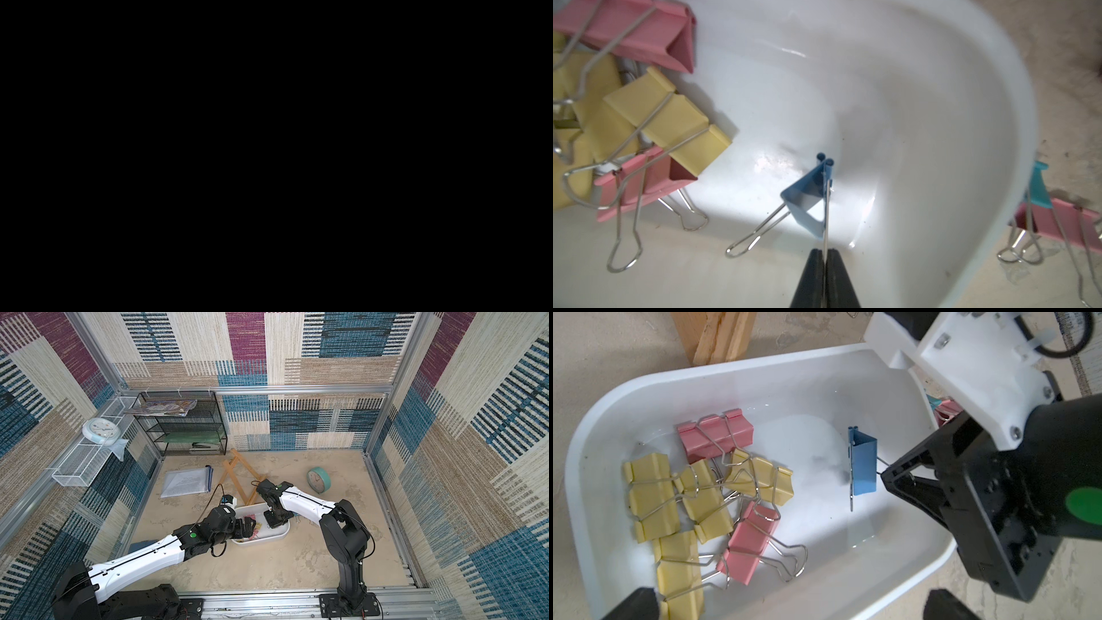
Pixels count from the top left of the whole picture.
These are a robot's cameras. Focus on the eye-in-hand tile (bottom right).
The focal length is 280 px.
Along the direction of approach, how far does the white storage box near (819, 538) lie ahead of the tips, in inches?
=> About 4.5 in, forward only.
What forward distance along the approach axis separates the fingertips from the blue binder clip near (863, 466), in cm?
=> 14.9 cm or so.
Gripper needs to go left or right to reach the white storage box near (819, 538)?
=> For the white storage box near (819, 538), it's right.
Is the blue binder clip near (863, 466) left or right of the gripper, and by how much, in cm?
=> For the blue binder clip near (863, 466): 6.0 cm to the right.
